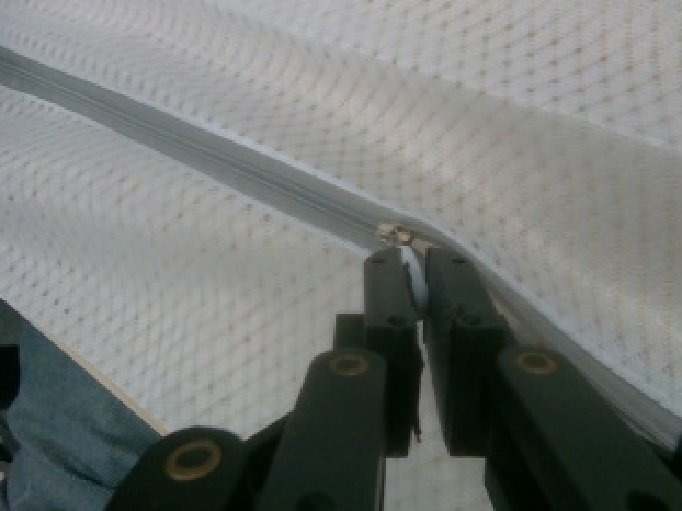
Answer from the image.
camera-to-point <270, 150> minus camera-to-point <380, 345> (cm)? From the camera, point <270, 150> is more distant than point <380, 345> by 9.1 centimeters.
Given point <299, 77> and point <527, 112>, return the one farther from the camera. Comparing how far point <299, 77> and point <527, 112> are from the camera, the farther is point <299, 77>.
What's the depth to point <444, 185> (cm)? From the viewpoint of this photo, point <444, 185> is 13.8 centimeters away.
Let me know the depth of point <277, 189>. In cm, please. The photo places point <277, 189> at a depth of 16.5 centimeters.
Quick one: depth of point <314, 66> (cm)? Point <314, 66> sits 16.7 centimeters from the camera.
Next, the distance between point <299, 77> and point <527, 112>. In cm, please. The actual distance between point <299, 77> and point <527, 112> is close to 8.4 centimeters.
